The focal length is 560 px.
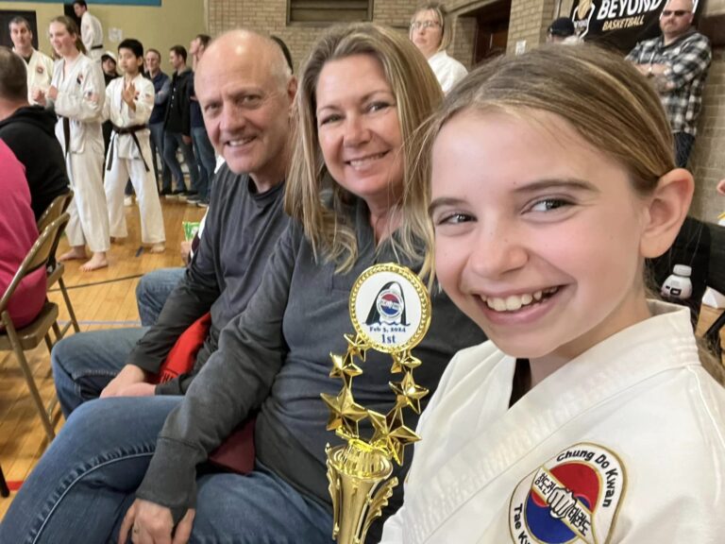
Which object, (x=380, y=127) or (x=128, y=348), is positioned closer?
(x=380, y=127)

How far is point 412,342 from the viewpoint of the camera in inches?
29.8

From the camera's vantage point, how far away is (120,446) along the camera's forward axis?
1.09 metres

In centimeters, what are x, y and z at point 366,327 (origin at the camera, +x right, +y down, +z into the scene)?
(1, 8, 78)

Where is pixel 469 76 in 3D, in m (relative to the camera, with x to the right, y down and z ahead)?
(0.13, -0.25, 0.71)

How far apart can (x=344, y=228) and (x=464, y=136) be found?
1.82 feet

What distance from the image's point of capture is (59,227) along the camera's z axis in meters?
2.00

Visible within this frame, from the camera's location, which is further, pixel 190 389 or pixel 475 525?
pixel 190 389

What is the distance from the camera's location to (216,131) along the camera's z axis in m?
1.61

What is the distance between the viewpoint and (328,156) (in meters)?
1.12

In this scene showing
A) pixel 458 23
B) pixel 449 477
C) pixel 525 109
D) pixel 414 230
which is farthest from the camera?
pixel 458 23

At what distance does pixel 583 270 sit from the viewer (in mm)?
549

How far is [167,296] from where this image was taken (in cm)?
198

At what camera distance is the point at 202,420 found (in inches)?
44.3

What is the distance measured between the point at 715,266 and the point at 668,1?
10.9 feet

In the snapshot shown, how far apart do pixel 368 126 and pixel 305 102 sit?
6.9 inches

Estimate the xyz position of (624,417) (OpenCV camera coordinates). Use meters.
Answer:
(0.26, 0.14, 0.55)

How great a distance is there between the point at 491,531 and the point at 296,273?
2.29ft

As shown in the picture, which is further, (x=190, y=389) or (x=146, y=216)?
(x=146, y=216)

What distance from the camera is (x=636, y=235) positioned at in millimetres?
583

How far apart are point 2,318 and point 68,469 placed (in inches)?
43.2

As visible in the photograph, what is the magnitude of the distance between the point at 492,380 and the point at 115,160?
14.6 feet

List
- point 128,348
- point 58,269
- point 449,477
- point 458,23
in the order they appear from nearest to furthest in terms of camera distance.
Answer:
point 449,477, point 128,348, point 58,269, point 458,23
